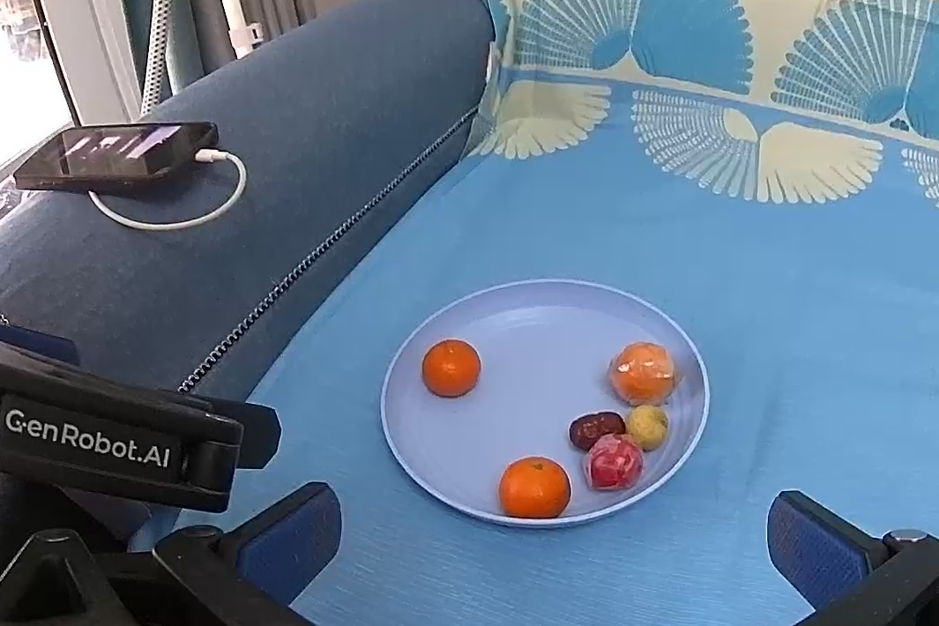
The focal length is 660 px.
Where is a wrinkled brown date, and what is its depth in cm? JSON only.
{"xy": [587, 429], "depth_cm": 38.1}
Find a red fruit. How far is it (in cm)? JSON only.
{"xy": [616, 461], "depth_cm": 35.5}
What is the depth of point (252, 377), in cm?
42.4
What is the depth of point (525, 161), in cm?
66.2
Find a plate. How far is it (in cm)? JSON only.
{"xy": [548, 341], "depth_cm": 45.5}
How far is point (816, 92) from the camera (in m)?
0.635
